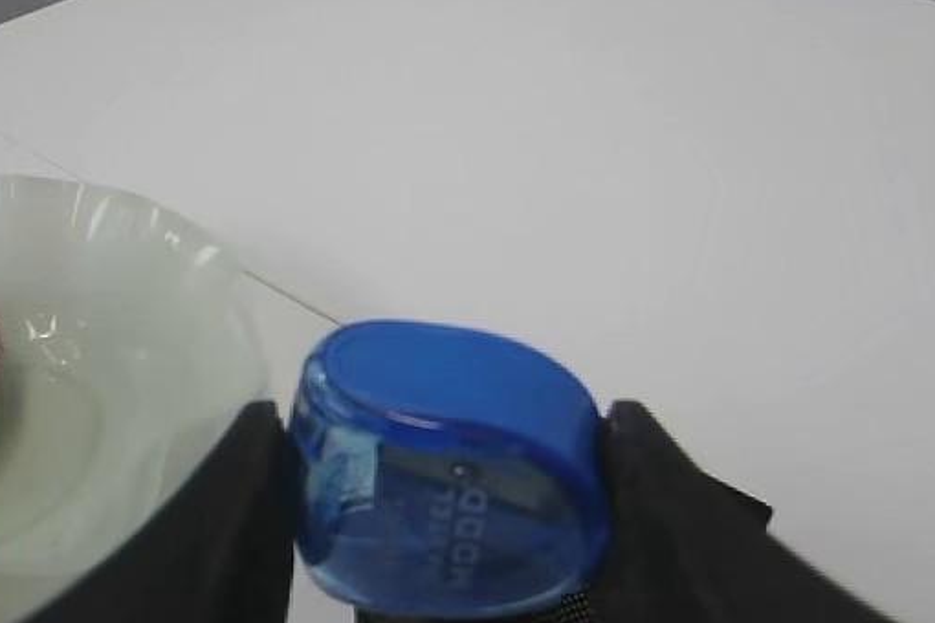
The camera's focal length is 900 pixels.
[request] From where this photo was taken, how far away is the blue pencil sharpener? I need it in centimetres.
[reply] 10.6 centimeters.
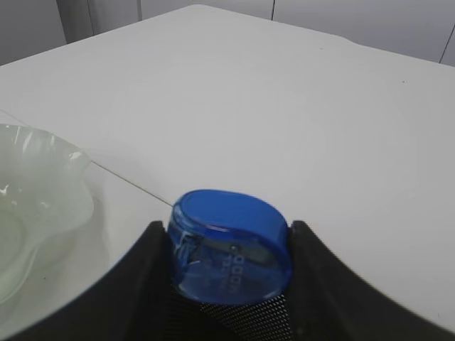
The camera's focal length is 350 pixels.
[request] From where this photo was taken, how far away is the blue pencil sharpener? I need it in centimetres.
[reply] 10.8 centimeters.
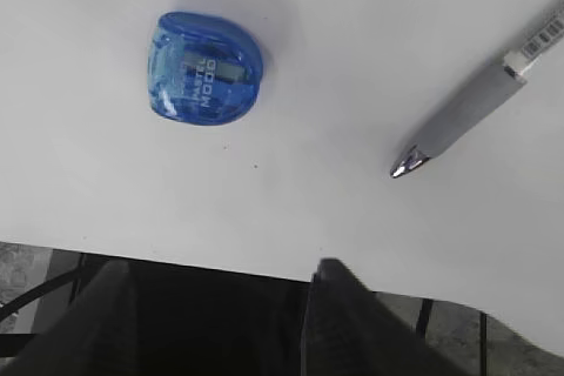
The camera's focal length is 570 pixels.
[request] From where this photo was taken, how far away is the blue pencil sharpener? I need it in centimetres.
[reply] 19.8 centimeters.
